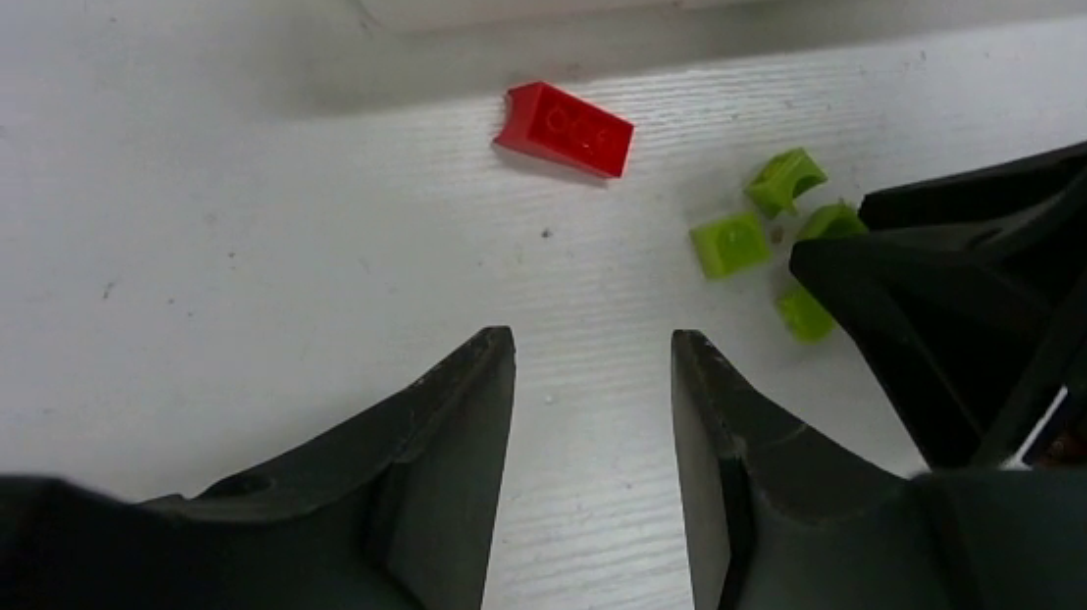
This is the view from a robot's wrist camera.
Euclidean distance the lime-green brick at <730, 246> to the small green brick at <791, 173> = 27 mm
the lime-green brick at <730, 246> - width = 20 mm
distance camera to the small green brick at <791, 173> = 219 mm
